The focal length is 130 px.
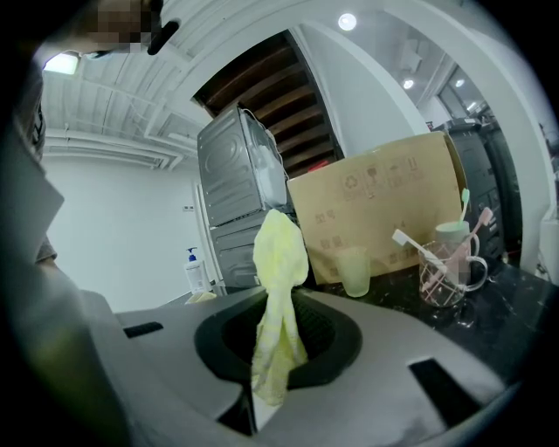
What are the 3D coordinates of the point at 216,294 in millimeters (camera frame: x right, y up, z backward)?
(-246, -289, -437)

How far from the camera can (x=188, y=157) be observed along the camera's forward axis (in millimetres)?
1961

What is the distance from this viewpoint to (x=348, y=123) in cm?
109.5

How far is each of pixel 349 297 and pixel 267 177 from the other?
674 mm

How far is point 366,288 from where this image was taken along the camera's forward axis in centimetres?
23.6

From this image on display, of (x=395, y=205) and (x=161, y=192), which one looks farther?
(x=161, y=192)

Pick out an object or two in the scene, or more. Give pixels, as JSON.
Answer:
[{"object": "glass holder", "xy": [445, 266]}, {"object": "cloth", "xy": [279, 289]}]

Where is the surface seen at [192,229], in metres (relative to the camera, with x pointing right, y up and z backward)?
(-1.558, -0.170, -2.091)

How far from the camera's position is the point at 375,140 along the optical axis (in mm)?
726

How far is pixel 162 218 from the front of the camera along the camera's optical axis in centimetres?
165.8

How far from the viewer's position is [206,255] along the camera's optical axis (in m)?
2.216

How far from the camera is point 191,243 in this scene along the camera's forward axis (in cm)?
202.1

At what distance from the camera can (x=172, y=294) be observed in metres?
1.482

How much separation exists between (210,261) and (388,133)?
288.1 centimetres

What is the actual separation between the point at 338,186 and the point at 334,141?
1737 mm

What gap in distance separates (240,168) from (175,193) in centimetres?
197.4

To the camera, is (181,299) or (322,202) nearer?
(322,202)

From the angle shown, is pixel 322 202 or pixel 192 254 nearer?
pixel 322 202
